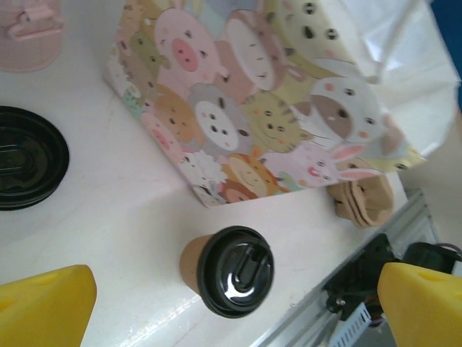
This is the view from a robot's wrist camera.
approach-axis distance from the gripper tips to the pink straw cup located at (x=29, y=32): 0.198 metres
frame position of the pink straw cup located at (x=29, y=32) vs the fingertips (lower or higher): higher
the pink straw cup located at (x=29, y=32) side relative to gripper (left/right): left
